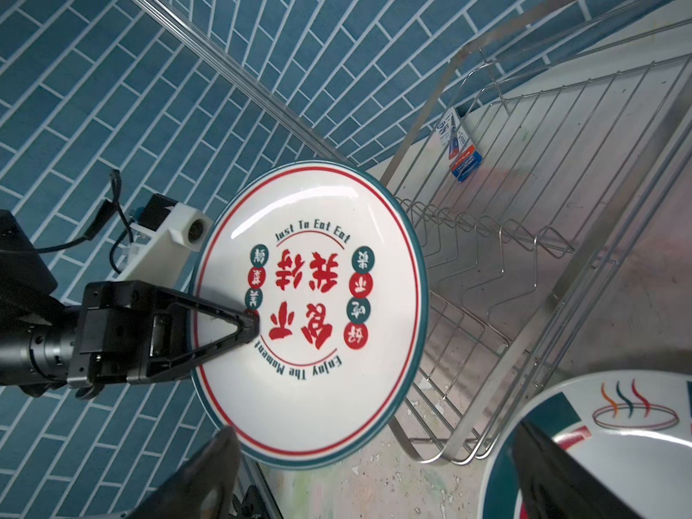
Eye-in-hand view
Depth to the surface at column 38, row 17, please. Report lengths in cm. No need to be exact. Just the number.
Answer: 63
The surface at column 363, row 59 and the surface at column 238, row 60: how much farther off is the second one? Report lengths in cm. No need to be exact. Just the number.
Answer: 17
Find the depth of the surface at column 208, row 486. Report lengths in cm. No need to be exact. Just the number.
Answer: 8
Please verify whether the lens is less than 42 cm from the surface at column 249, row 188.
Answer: Yes.
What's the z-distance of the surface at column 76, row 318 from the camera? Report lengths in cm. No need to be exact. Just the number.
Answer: 23
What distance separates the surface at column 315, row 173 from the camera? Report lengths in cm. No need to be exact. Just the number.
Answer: 22
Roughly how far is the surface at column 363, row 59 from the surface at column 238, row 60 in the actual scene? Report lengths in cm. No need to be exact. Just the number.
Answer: 35
